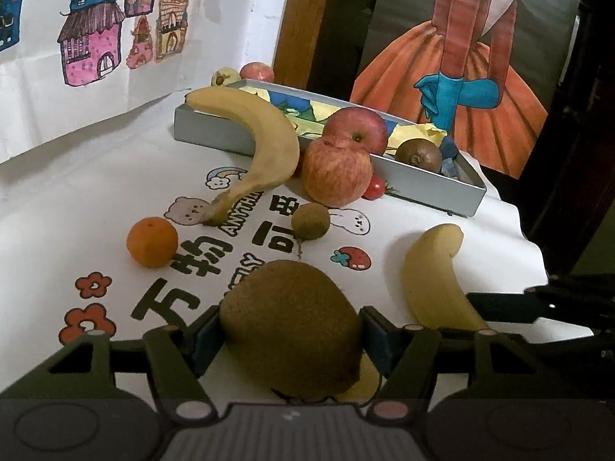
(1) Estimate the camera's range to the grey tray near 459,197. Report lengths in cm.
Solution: 32.3 cm
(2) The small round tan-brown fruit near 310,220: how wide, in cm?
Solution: 2.8 cm
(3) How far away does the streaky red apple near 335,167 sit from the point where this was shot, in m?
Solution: 0.261 m
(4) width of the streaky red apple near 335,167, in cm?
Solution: 5.9 cm
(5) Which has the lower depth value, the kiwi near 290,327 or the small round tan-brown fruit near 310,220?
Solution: the kiwi
